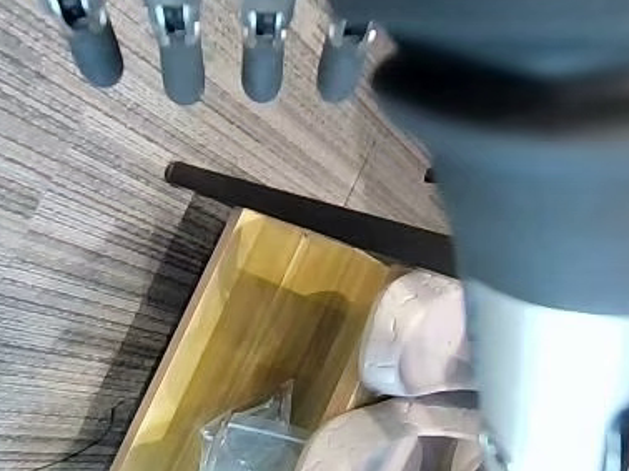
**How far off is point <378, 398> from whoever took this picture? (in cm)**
Somewhere near 34.0 cm.

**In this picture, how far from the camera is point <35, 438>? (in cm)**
Roughly 49.5 cm from the viewpoint.

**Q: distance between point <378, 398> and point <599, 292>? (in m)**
About 0.266 m apart.

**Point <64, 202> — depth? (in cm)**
About 46.5 cm from the camera.

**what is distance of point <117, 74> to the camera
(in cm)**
The depth is 15.4 cm.

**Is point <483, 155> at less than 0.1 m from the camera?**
yes

